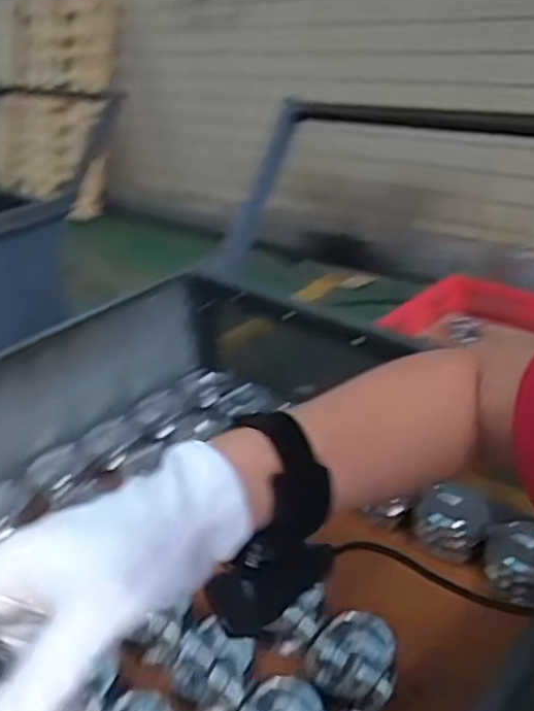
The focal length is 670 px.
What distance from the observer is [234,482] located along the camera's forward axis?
297 mm

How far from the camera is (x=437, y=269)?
8.255 ft

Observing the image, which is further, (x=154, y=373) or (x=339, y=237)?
(x=339, y=237)

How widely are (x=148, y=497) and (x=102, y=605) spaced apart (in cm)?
5.1

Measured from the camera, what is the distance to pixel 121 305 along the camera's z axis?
102.3cm

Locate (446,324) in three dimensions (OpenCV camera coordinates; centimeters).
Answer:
(54.5, -9.6, 201.4)

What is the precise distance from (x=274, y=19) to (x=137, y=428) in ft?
1.919

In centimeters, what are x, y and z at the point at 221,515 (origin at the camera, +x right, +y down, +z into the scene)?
(-2.0, 6.9, 28.8)

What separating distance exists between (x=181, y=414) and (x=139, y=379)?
0.290 feet

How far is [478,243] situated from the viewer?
2.473 metres

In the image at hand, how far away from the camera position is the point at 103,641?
0.241m

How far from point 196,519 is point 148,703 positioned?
434 mm

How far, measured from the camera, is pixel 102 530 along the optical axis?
0.859 ft

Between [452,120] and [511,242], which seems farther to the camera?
[511,242]

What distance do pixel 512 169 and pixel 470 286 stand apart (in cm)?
52.0

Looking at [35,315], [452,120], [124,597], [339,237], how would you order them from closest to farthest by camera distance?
[124,597] < [452,120] < [35,315] < [339,237]

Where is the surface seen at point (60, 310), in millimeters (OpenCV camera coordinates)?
(-505, -110, 1626)

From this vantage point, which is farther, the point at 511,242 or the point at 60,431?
the point at 511,242

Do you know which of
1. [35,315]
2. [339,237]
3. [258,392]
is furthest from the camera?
[339,237]

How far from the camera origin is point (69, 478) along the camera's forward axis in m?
0.910

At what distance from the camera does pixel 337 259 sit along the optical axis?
8.883ft

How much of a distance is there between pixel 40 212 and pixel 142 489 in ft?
4.725

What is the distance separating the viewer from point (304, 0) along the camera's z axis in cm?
57.8
